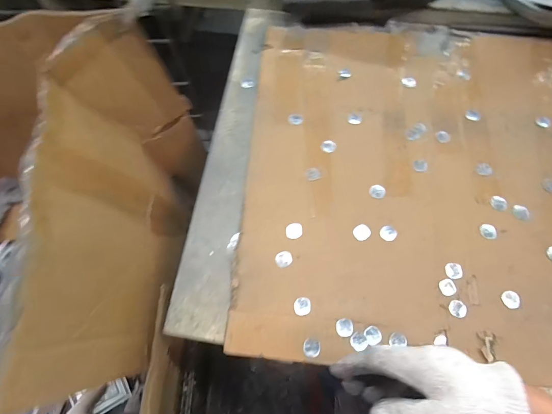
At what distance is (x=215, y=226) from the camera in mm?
488

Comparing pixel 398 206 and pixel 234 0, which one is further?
pixel 234 0

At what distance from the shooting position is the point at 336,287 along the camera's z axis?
45.1cm

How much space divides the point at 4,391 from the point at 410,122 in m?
0.663

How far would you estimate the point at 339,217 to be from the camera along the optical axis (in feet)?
1.588

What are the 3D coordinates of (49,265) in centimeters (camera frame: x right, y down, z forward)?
(-27.9, 7.3, 37.8)

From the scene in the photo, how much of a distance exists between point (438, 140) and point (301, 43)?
0.325 meters

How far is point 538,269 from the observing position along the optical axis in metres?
0.445

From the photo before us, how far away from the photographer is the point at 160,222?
633mm

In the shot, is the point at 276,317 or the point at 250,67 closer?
the point at 276,317

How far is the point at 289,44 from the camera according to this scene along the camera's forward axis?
0.616 m

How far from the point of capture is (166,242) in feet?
2.117

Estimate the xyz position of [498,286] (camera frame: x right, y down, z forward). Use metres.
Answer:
(0.320, 0.114, 0.439)

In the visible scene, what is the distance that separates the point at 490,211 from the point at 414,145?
156 mm

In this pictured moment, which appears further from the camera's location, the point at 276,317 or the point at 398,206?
the point at 398,206

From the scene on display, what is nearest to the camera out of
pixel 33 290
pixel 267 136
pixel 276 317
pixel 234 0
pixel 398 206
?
pixel 33 290

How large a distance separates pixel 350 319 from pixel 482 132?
15.43 inches

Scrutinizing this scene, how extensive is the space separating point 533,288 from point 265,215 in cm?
39.9

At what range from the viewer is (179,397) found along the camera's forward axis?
59.2 centimetres

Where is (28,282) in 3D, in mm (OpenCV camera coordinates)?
(-282, 86, 349)

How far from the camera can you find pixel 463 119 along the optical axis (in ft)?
1.774

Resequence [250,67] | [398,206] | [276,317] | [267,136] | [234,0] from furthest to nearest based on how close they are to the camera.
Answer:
[234,0] > [250,67] > [267,136] > [398,206] > [276,317]

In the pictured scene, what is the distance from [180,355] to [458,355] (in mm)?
493
